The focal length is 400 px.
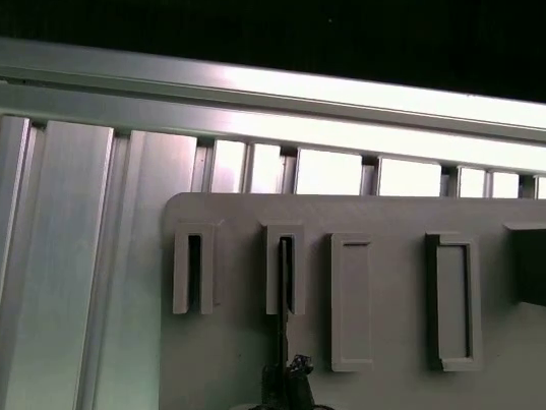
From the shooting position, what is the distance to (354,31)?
1026mm

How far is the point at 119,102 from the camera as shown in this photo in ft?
0.608

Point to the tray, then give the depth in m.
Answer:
(234,364), 0.178 m

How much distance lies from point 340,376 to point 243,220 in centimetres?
8.2

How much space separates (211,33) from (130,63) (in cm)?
87.1

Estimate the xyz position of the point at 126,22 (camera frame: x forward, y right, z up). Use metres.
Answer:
(0.958, -0.356, 0.443)

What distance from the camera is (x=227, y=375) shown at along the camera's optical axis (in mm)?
177

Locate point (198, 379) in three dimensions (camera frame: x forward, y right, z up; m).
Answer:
(0.176, -0.033, -0.078)

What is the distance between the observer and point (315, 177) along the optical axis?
19.3 centimetres

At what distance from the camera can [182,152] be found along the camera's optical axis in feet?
0.614

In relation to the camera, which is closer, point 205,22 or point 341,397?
point 341,397

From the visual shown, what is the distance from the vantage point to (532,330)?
0.626 ft

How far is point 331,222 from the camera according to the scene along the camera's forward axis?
0.186m

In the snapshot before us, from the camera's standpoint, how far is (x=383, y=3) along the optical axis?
104.3 centimetres

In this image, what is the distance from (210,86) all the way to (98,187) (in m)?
0.071

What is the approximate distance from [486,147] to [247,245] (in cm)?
12.8

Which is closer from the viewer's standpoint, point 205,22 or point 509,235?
point 509,235

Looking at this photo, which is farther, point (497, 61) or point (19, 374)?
point (497, 61)
